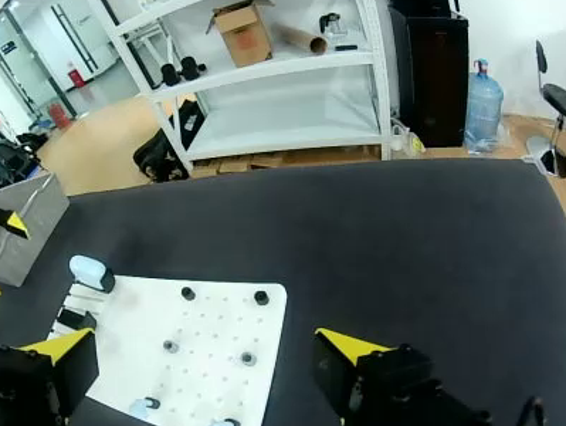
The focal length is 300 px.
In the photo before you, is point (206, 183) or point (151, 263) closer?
point (151, 263)

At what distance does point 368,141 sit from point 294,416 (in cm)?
139.5

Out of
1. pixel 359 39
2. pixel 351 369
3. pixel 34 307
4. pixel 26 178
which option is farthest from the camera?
pixel 26 178

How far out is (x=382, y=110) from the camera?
4.172ft

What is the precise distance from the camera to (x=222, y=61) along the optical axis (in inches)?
55.45

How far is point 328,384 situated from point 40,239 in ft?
1.868

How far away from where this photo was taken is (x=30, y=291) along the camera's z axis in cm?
35.1

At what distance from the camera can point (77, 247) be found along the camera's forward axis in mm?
401

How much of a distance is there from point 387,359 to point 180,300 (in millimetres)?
268

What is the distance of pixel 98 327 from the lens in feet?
0.935

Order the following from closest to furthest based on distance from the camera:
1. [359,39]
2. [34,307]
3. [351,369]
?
[351,369]
[34,307]
[359,39]

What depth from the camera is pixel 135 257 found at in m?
0.359

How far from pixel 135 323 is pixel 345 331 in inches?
8.69

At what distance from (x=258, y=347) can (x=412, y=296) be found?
0.494 feet

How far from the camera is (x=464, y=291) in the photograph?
0.248 metres

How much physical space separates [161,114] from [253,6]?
2.521 ft

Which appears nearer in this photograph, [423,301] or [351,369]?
[351,369]

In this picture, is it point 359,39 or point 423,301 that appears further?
point 359,39

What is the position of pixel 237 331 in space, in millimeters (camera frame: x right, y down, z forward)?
(-39, 111, 264)

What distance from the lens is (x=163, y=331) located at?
0.273 m

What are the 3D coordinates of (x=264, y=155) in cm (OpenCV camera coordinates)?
(-9.7, -32.2, 166.8)

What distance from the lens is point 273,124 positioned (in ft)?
5.427

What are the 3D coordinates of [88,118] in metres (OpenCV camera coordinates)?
(-2.520, -1.336, 3.271)
